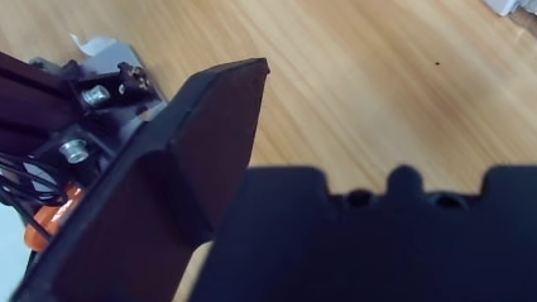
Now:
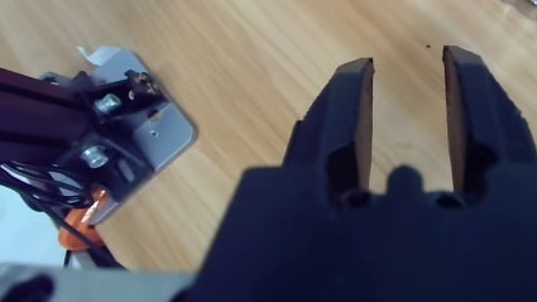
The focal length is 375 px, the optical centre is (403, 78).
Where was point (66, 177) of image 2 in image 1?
[41, 170]
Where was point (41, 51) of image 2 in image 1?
[32, 36]
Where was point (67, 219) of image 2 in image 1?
[37, 216]
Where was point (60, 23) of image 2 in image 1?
[56, 9]
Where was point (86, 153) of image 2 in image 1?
[66, 146]
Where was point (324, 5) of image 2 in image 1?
[332, 13]
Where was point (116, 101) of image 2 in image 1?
[105, 94]
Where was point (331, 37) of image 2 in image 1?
[338, 46]
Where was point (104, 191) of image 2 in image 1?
[79, 189]
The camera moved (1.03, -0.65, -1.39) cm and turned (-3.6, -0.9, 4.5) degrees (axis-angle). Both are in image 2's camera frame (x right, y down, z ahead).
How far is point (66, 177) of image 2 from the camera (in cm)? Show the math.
Match in image 1: (41, 170)
Lens distortion: too large to triangulate
Estimated depth ~ 27.8 cm
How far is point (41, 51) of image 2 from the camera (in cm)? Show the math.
Match in image 1: (32, 36)
Lens distortion: too large to triangulate
Estimated depth ~ 34.4 cm
